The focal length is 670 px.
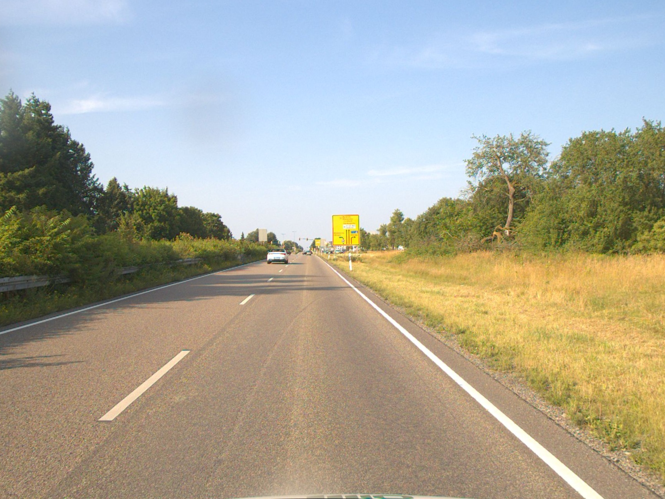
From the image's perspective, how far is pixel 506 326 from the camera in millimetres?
13043

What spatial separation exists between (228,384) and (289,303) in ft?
35.4

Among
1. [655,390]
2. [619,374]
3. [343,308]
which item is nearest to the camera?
[655,390]

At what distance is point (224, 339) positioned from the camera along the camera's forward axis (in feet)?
36.3

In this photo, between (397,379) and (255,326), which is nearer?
(397,379)

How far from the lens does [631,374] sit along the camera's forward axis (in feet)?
26.8

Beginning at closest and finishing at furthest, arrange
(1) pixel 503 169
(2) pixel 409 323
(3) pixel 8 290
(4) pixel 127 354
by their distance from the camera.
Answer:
(4) pixel 127 354
(2) pixel 409 323
(3) pixel 8 290
(1) pixel 503 169

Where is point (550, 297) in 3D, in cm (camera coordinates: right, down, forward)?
(608, 129, 1883)

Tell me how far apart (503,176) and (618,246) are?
67.4 ft

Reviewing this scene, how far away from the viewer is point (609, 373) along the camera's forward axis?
8242 millimetres

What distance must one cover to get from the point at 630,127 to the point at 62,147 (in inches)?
2404

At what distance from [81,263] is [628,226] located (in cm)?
3376

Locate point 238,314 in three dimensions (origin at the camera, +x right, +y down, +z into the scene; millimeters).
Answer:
(-2108, 1401, 15027)

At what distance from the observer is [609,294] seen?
61.7ft

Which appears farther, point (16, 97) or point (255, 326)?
point (16, 97)

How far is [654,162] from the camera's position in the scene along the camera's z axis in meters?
40.5

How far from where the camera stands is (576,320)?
14690 mm

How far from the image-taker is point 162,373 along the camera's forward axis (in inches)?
317

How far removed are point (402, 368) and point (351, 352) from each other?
1.48 meters

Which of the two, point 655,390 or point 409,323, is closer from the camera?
point 655,390

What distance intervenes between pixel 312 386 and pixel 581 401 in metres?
2.79

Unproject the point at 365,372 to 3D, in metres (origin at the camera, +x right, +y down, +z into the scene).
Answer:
(0.40, 1.45, 8.31)

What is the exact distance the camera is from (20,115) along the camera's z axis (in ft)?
212
